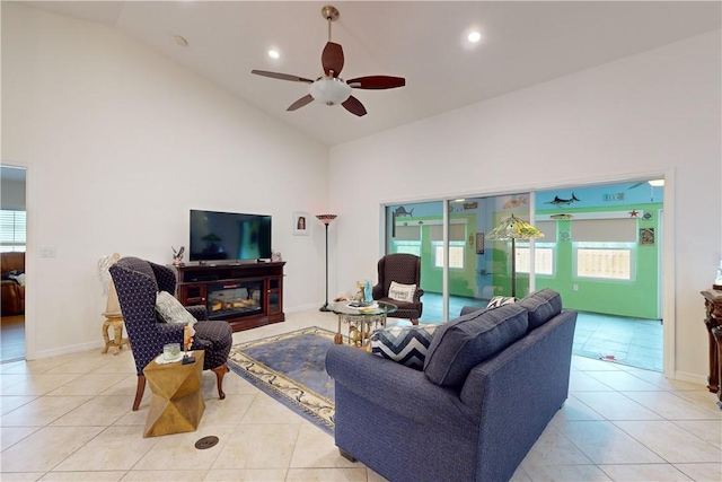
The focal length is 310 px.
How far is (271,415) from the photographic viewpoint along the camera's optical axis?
7.74 feet

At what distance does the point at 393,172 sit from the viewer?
5402 mm

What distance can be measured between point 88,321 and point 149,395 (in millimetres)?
1926

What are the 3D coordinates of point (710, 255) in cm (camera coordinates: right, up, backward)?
(327, -14, -289)

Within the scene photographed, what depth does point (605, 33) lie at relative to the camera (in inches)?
117

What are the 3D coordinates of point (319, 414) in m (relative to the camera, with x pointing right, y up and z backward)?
(-0.32, -1.33, -2.36)

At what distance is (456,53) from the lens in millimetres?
3449

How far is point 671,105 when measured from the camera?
3.04 meters

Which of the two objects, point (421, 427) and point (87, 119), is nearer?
point (421, 427)

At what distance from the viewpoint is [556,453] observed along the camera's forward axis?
196cm

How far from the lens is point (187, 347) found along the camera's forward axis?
2244mm

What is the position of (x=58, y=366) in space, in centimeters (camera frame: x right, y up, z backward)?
(-321, -133, -327)

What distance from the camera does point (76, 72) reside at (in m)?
3.69

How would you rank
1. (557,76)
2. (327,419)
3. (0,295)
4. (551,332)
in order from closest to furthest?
(551,332) < (327,419) < (557,76) < (0,295)

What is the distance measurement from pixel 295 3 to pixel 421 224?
3624 millimetres

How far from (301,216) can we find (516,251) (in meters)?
3.77

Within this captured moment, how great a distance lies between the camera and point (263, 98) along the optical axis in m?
5.04

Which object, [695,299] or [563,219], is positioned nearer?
[695,299]

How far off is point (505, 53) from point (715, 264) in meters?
2.89

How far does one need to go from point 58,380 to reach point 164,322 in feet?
4.95

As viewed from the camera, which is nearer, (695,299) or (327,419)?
(327,419)

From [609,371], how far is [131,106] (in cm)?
649

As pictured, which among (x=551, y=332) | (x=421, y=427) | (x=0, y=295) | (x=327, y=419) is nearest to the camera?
(x=421, y=427)
